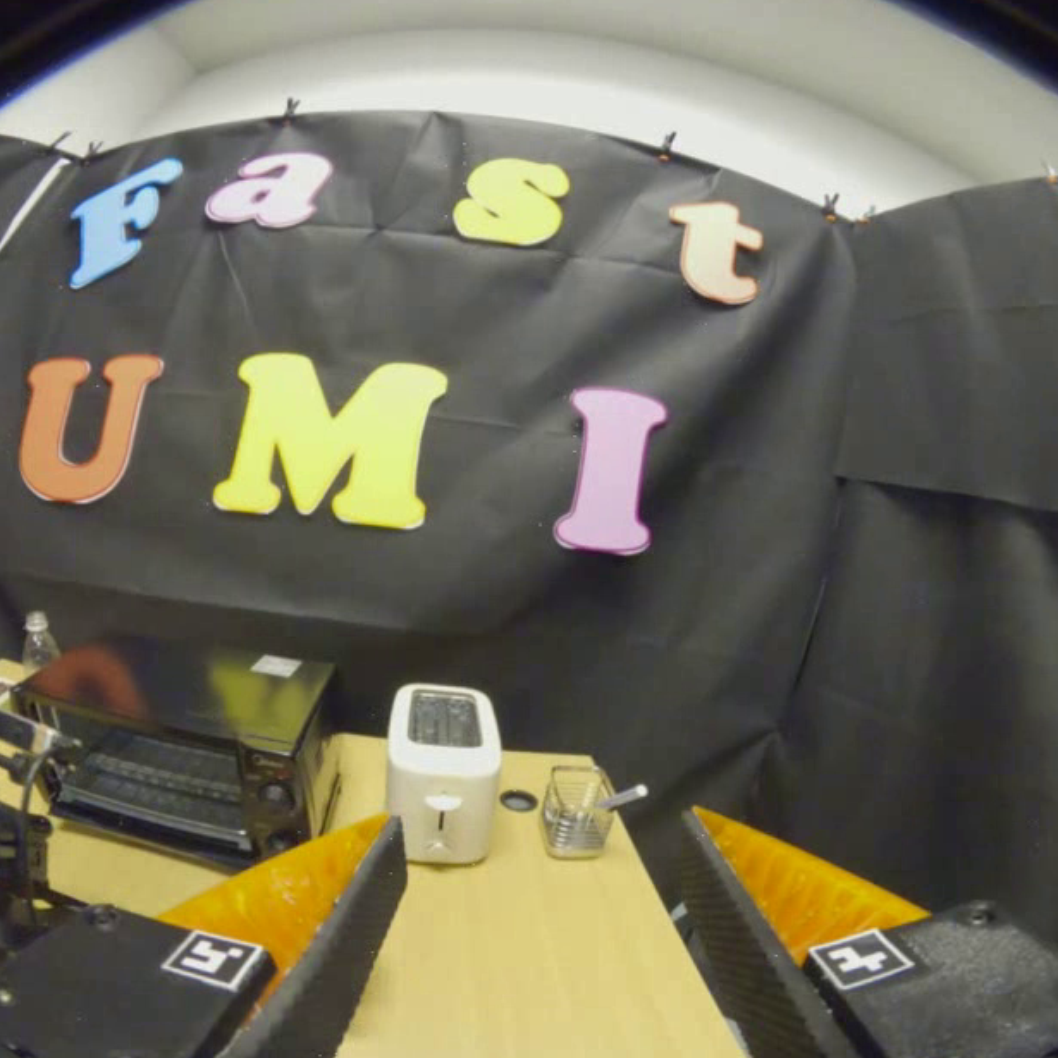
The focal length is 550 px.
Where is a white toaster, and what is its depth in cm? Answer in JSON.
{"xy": [442, 735], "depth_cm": 54.8}
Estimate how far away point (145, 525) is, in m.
0.757
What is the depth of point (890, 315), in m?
0.752
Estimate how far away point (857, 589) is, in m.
0.837
